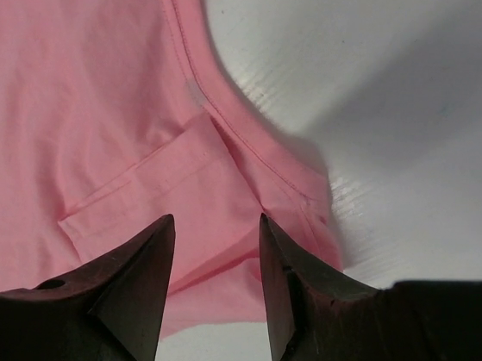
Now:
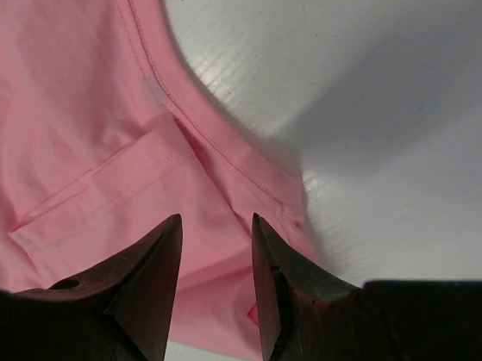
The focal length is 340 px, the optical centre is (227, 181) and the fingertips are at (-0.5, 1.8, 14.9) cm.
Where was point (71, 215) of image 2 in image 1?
[114, 207]
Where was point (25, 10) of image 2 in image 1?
[89, 23]
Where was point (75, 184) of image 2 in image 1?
[119, 178]
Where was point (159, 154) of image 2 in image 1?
[195, 150]
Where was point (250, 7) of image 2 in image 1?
[282, 18]
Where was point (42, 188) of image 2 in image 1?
[90, 181]
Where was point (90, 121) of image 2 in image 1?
[136, 120]
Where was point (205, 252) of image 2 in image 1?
[234, 243]
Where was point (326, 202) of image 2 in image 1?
[351, 199]
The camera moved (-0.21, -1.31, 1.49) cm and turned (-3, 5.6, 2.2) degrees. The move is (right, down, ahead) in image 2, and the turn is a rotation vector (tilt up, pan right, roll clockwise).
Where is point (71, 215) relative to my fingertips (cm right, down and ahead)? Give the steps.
Match in image 1: (114, 207)
Lens distortion: small
With the camera's turn undone = (114, 207) rotated by (3, -5.6, -2.2) degrees = (77, 195)
Shift in y = 195 − 215 = -20 px
Pixels from centre = 195 − 181 = 14 px
Depth = (focal length × move down − pixels from centre × move ahead) / shift = (340 × (-1.31) − 14 × 1.49) / (-20) = (-445.4 − 20.86) / (-20) = -466.26 / (-20) = 23.3 cm
Right of the camera = (x − centre x) × depth / focal length = (71 − 227) × 23.3 / 340 = -10.7 cm
Down from the camera = (y − centre y) × depth / focal length = (215 − 181) × 23.3 / 340 = 2.3 cm
Offset = (right, down, depth) − fingertips = (-10.7, 2.3, 23.3) − (-0.5, 1.8, 14.9) = (-10.2, 0.5, 8.4) cm
Between the fingers? no
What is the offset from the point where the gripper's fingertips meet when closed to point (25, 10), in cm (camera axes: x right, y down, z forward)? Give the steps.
Match in image 1: (89, 23)
Lens distortion: small, but the shift is too small to rely on once the turn is undone
Depth by eye ≈ 16.1 cm
Right of the camera ≈ -9.7 cm
Down from the camera ≈ -8.2 cm
Offset = (right, down, depth) − fingertips = (-9.7, -8.2, 16.1) − (-0.5, 1.8, 14.9) = (-9.2, -10.0, 1.2) cm
Between the fingers? no
